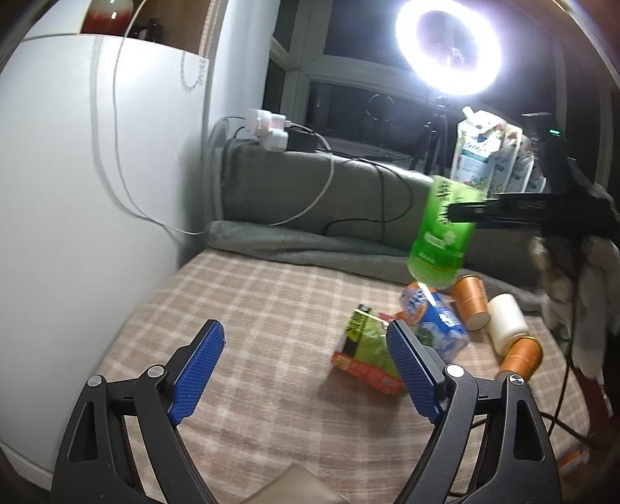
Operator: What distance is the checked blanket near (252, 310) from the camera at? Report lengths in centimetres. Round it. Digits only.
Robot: 33
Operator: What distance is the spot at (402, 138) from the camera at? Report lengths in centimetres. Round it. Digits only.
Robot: 104
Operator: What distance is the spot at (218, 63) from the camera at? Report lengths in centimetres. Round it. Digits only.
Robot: 35
